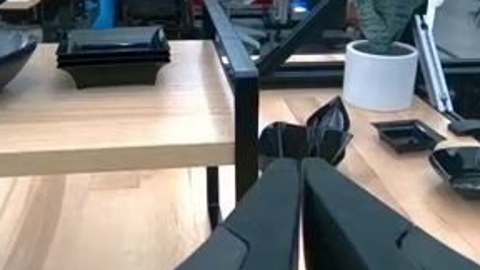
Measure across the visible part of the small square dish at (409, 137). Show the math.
Real size: about 7.0 cm
Edge pixels: (379, 136), (440, 136)
Apparent size = 440 - 379 = 61 px
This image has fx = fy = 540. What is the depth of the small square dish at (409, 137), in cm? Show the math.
Depth = focal length * real size / apparent size = 540 * 7.0 / 61 = 62.0 cm
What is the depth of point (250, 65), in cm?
24.0
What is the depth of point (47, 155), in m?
0.234
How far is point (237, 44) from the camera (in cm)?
27.0
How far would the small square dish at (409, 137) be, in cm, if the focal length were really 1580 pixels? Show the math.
Depth = focal length * real size / apparent size = 1580 * 7.0 / 61 = 181.3 cm
